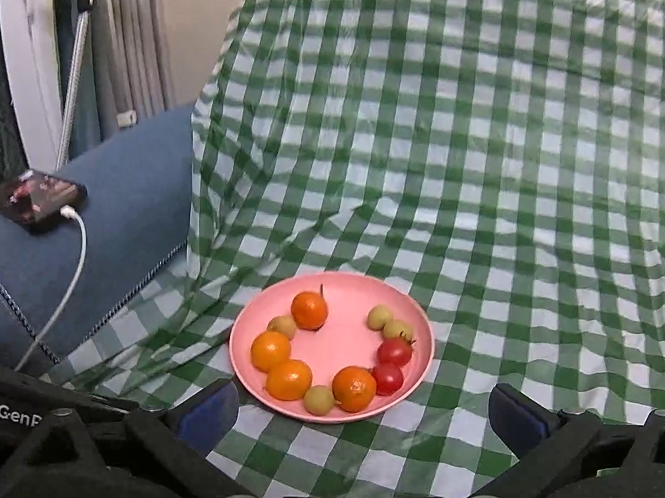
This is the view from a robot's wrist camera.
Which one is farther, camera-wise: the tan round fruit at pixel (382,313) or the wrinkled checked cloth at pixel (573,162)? the wrinkled checked cloth
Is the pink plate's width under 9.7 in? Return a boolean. true
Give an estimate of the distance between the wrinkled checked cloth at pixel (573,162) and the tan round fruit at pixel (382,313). 16.7 in
